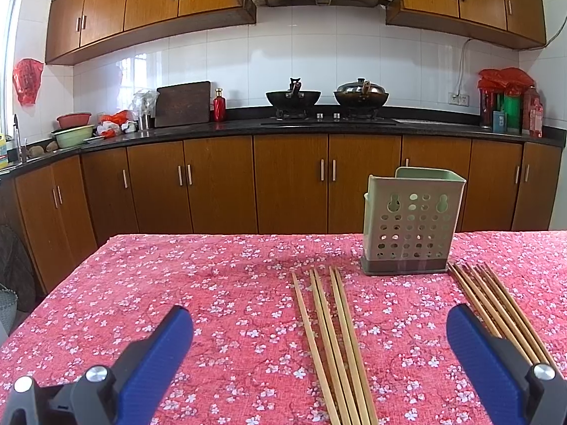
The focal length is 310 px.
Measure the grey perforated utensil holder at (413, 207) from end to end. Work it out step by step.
Real size ≈ 15.8 cm
Opposite edges: (410, 273), (416, 167)
Size in pixels = sqrt((416 - 410)^2 + (273 - 167)^2) = 106 px
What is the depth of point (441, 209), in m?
0.400
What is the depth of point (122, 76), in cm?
182.1
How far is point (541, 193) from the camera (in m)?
1.648
